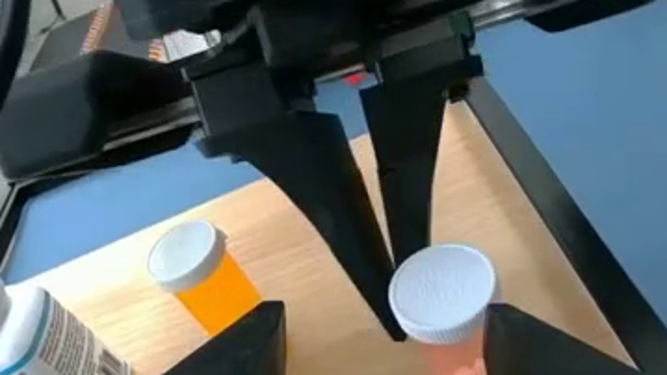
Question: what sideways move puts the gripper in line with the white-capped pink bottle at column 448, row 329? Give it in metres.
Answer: 0.016 m to the right to line up with the white-capped pink bottle at column 448, row 329.

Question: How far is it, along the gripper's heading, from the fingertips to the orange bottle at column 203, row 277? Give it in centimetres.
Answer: 7.8 cm from the fingertips.

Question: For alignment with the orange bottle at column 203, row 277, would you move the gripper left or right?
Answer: Left, as far as I can tell.

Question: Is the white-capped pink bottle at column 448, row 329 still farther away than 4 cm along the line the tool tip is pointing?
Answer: no

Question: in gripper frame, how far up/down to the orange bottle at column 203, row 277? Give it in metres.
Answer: The up/down offset of the orange bottle at column 203, row 277 from the tool axis, in gripper coordinates, is 0.027 m down.

